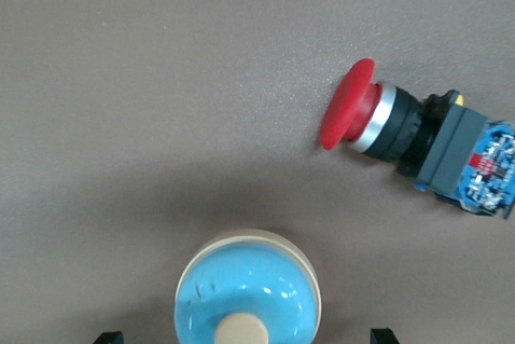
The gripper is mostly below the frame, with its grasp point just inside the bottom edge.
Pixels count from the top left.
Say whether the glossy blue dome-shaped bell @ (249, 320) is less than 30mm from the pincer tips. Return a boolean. true
